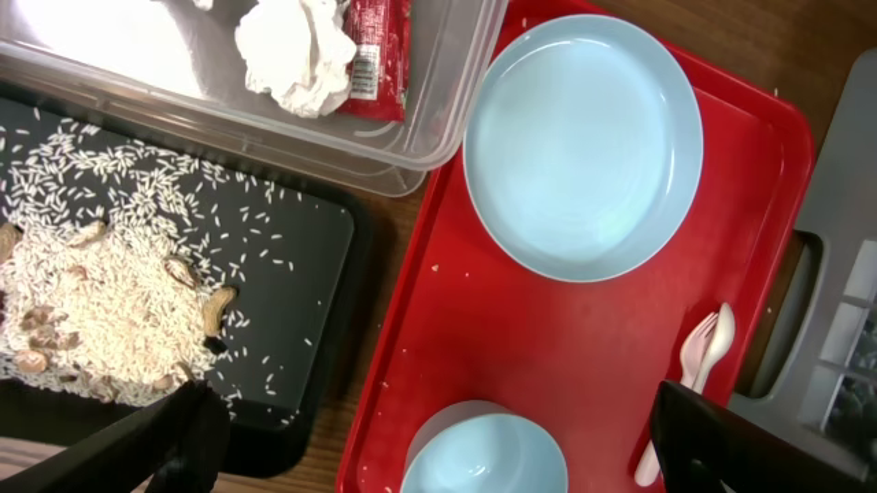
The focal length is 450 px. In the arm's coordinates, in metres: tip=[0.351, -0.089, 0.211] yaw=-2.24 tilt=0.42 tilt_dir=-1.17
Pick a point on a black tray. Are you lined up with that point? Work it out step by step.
Black tray: pixel (296, 303)
Where the gripper would land: (372, 268)
Error right in the image ≈ -0.051 m
Error up in the image ≈ -0.023 m
Image right, in the arm's axes = (cos(yaw), sin(yaw)) = (cos(-2.24), sin(-2.24)) = (-0.620, -0.784)
Image up, in the arm's axes = (-sin(yaw), cos(yaw)) = (0.784, -0.620)
Move = error right · image right + error up · image up = -0.051 · (-0.620, -0.784) + (-0.023) · (0.784, -0.620) = (0.014, 0.054) m
Target = tip + move = (0.351, -0.089) + (0.014, 0.054) = (0.365, -0.035) m
Distance to move = √(0.014² + 0.054²) = 0.056 m
Lined up (within 0.02 m)? 0.056 ≥ 0.02, so no
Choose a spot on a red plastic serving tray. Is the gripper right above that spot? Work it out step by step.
Red plastic serving tray: pixel (503, 336)
Where the gripper would land: (372, 268)
Error right in the image ≈ 0.098 m
Error up in the image ≈ -0.053 m
Image right, in the arm's axes = (cos(yaw), sin(yaw)) = (cos(-2.24), sin(-2.24)) = (-0.620, -0.784)
Image up, in the arm's axes = (-sin(yaw), cos(yaw)) = (0.784, -0.620)
Move = error right · image right + error up · image up = 0.098 · (-0.620, -0.784) + (-0.053) · (0.784, -0.620) = (-0.102, -0.044) m
Target = tip + move = (0.351, -0.089) + (-0.102, -0.044) = (0.249, -0.133) m
Distance to move = √((-0.102)² + (-0.044)²) = 0.111 m
Lined up (within 0.02 m)? 0.111 ≥ 0.02, so no
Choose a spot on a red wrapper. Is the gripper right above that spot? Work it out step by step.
Red wrapper: pixel (385, 43)
Where the gripper would land: (372, 268)
Error right in the image ≈ 0.008 m
Error up in the image ≈ 0.146 m
Image right, in the arm's axes = (cos(yaw), sin(yaw)) = (cos(-2.24), sin(-2.24)) = (-0.620, -0.784)
Image up, in the arm's axes = (-sin(yaw), cos(yaw)) = (0.784, -0.620)
Move = error right · image right + error up · image up = 0.008 · (-0.620, -0.784) + 0.146 · (0.784, -0.620) = (0.110, -0.097) m
Target = tip + move = (0.351, -0.089) + (0.110, -0.097) = (0.461, -0.186) m
Distance to move = √(0.110² + (-0.097)²) = 0.147 m
Lined up (within 0.02 m)? 0.147 ≥ 0.02, so no
